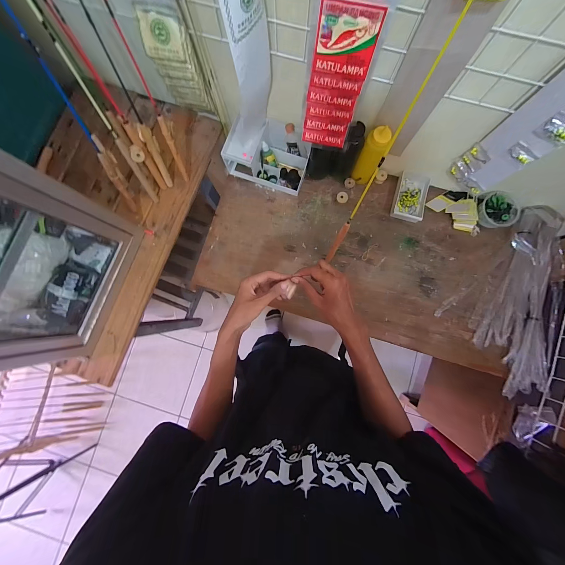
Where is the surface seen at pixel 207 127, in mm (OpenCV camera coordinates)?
(-211, -437, 698)

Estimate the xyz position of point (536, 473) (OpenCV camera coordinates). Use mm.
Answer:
(610, 458, 595)

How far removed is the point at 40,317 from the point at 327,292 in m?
0.613

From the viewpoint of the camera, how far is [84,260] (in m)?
0.606

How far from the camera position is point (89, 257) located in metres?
0.596

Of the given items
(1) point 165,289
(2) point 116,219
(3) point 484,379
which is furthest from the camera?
(1) point 165,289

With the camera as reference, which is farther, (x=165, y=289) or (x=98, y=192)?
(x=165, y=289)

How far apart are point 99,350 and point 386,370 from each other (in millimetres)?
1352

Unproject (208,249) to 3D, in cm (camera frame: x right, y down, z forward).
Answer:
(-22.0, -9.9, 74.0)

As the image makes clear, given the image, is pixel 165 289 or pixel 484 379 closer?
pixel 484 379

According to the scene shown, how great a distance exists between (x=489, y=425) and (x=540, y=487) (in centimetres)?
22.4

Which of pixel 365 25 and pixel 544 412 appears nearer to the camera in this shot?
pixel 365 25

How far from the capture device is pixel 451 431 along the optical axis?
38.10 inches

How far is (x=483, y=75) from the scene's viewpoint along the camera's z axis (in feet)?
1.417

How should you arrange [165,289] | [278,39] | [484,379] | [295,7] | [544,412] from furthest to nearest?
[165,289] > [484,379] > [544,412] > [278,39] > [295,7]

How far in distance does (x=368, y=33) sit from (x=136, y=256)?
676mm

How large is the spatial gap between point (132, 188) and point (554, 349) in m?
1.255

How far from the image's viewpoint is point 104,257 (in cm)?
60.2

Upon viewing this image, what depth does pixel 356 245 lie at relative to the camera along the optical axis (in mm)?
739

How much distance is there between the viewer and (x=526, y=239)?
68.5cm

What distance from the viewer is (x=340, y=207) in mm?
751

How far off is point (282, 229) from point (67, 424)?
1.569 m

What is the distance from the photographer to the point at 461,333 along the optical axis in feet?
2.310
